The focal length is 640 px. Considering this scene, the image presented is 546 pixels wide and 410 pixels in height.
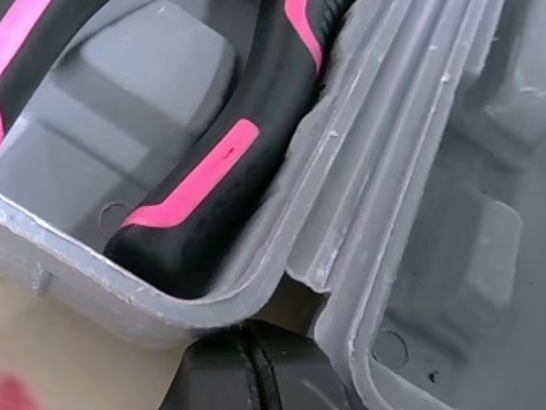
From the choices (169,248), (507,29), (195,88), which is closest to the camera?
(169,248)

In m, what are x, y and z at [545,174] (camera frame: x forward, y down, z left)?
(0.158, -0.006, -0.062)

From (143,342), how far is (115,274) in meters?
0.012

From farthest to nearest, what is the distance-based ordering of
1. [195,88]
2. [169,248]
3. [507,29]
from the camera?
[507,29] > [195,88] > [169,248]

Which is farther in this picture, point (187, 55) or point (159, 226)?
point (187, 55)

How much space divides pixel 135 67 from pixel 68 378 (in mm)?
54

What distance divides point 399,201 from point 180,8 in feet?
0.178

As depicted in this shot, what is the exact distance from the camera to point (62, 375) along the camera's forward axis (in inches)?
3.42

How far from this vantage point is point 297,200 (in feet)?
0.307

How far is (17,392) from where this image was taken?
84 mm

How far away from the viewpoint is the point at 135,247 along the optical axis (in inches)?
3.40

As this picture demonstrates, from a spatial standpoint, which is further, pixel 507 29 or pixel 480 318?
pixel 507 29

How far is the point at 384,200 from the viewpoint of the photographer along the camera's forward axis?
0.100 meters

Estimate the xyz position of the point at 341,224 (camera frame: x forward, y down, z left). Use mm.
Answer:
(96, 3, -10)

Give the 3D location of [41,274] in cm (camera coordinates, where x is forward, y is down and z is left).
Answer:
(8.2, 0.9, 3.1)

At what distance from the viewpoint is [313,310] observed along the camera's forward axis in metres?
0.090

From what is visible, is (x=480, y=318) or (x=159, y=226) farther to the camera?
(x=480, y=318)

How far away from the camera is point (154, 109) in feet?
0.355

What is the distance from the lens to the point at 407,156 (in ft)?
0.351

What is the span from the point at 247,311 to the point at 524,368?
0.220 ft

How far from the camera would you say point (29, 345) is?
0.087 m

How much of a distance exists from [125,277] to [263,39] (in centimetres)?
5.5
